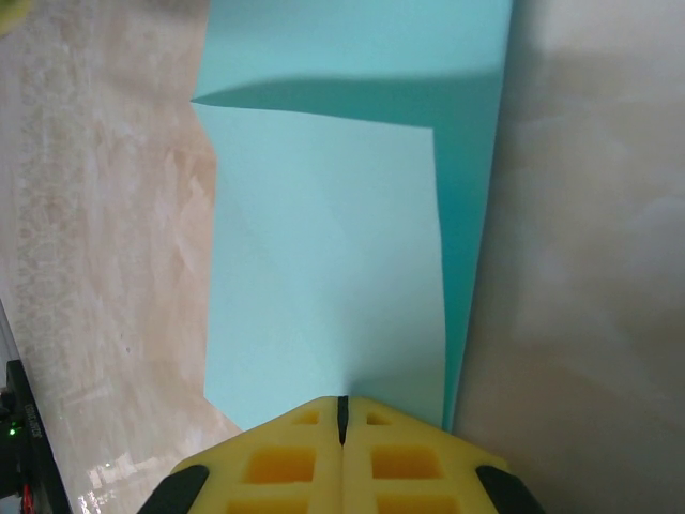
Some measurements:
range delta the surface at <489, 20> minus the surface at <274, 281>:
-0.044 metres.
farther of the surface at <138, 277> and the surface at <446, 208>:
The surface at <138, 277>.
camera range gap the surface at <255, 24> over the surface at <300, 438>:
0.041 metres.
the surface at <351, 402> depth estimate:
0.087 metres.
